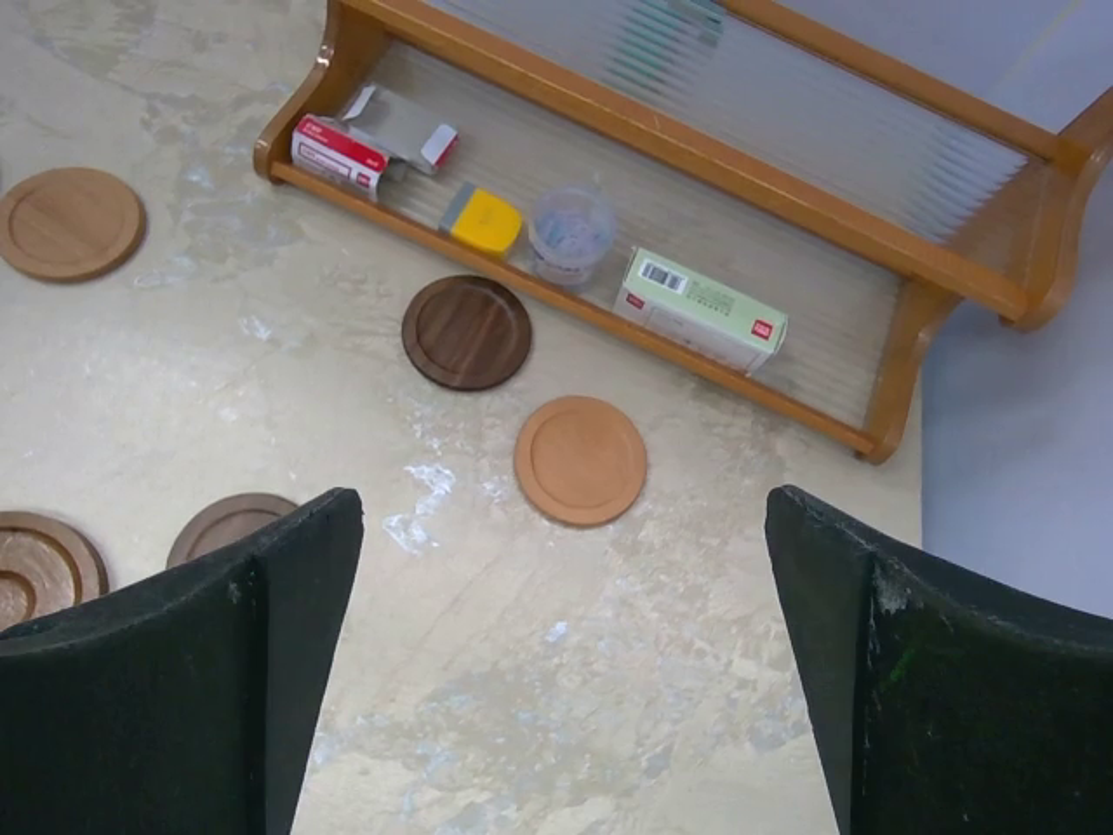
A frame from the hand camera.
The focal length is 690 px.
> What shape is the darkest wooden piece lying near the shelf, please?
It is a flat, round disc.
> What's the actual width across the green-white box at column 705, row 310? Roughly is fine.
about 5 centimetres
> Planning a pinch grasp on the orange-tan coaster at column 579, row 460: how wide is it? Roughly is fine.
about 9 centimetres
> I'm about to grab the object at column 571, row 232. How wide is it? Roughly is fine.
about 6 centimetres
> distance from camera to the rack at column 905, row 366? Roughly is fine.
about 49 centimetres
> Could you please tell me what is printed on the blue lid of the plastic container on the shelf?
The clear plastic container on the shelf doesn't appear to have a blue lid.
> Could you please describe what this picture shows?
Two dark gripper fingers reach over a mottled beige surface with several wooden discs on it, beside a wooden shelf with ribbed clear panels that holds small boxes, a yellow and grey item and a clear plastic container.
